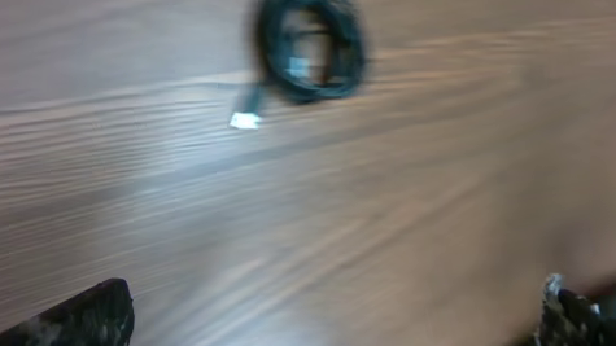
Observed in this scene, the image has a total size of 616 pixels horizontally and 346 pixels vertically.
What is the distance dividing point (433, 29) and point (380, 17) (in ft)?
0.223

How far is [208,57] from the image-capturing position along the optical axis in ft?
1.186

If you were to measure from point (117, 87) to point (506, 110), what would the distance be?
0.416 metres

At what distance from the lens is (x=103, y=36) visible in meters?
0.333

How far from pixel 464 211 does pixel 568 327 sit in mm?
402

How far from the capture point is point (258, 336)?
1.242 ft

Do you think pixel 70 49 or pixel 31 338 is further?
pixel 70 49

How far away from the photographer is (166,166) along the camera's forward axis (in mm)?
350

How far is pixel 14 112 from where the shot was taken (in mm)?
314

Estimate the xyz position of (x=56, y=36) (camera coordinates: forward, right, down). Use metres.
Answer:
(0.322, -0.185, -0.101)

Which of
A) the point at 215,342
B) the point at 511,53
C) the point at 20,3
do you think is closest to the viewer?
the point at 20,3

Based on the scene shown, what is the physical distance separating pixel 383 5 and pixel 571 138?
0.319 meters

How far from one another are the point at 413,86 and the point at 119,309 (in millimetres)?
394

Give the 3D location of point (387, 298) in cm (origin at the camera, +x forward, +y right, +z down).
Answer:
(42.6, 8.1, 12.7)

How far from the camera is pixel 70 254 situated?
32.6cm

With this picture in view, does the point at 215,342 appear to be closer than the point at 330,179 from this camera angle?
Yes

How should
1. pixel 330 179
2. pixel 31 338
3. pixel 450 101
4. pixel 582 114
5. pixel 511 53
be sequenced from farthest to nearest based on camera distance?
1. pixel 582 114
2. pixel 511 53
3. pixel 450 101
4. pixel 330 179
5. pixel 31 338

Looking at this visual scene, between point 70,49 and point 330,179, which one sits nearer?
point 70,49

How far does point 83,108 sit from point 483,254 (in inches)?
16.64

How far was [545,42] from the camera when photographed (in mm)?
513

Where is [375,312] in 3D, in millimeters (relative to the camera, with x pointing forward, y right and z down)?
(421, 68, 139)

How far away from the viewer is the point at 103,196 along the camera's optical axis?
33.4cm

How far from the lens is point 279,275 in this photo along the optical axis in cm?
38.5
